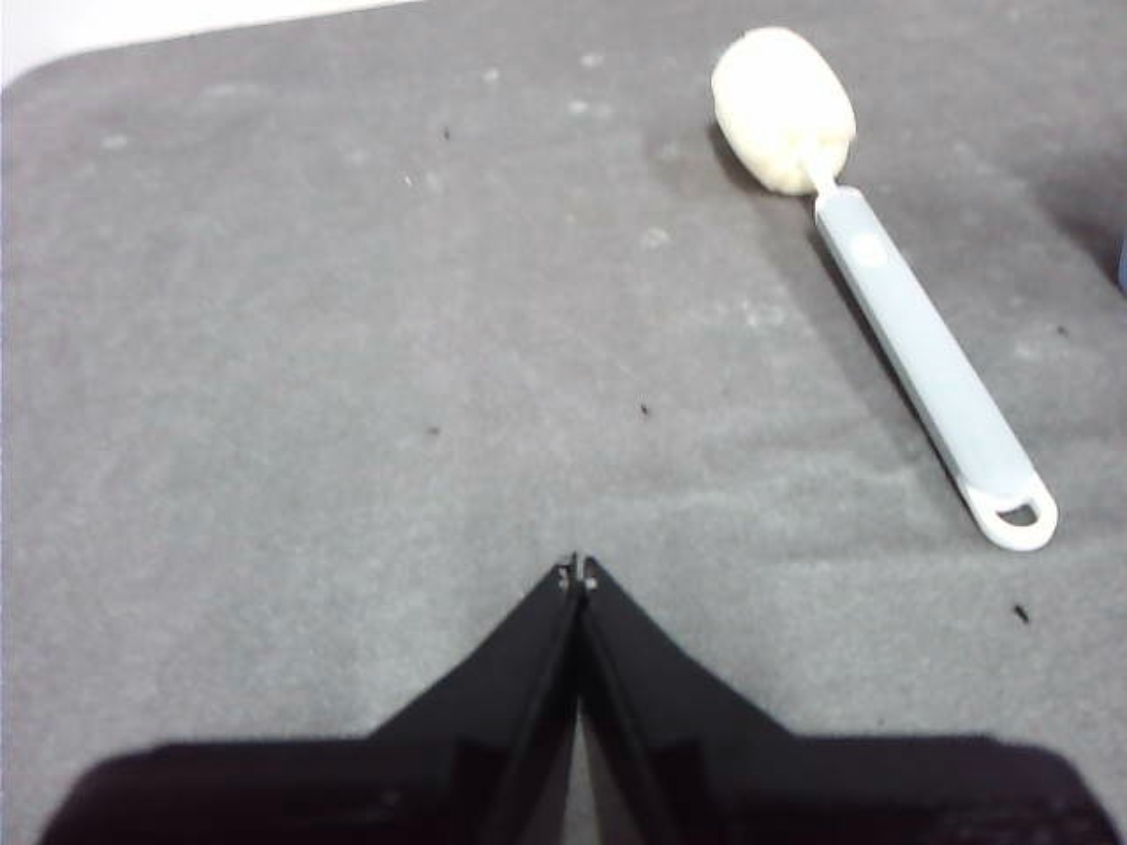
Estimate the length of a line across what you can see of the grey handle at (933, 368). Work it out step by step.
Actual size ≈ 1.9 cm
Endpoints: (906, 384), (962, 352)
Size in pixels = √((962 − 906)² + (384 − 352)²) = 64 px
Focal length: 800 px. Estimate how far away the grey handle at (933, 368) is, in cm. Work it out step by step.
Distance from the camera = focal length × actual size ÷ size in pixels = 800 × 1.9 ÷ 64 = 23.8 cm
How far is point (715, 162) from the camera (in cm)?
39.4
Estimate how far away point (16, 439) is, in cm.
29.4
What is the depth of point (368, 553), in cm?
23.7
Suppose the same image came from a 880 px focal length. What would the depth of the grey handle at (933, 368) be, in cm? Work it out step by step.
Distance from the camera = focal length × actual size ÷ size in pixels = 880 × 1.9 ÷ 64 = 26.1 cm
